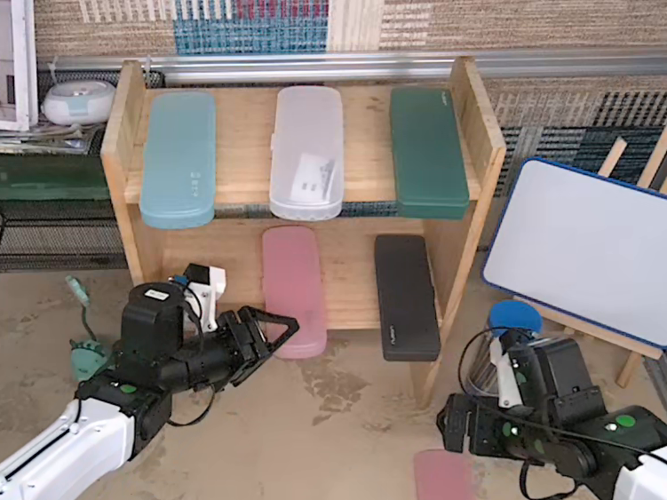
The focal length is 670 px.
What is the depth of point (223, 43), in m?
0.953
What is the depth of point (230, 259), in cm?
94.2
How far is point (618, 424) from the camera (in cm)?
58.5
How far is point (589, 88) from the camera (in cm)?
102.2
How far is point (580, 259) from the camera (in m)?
1.077
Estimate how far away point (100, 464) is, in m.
0.598
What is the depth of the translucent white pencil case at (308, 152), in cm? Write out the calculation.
Actual size ≈ 7.6 cm
Edge pixels: (272, 152), (344, 152)
Apparent size = 344 - 272 = 72 px
Depth = focal length × actual size / apparent size = 670 × 7.6 / 72 = 70.7 cm
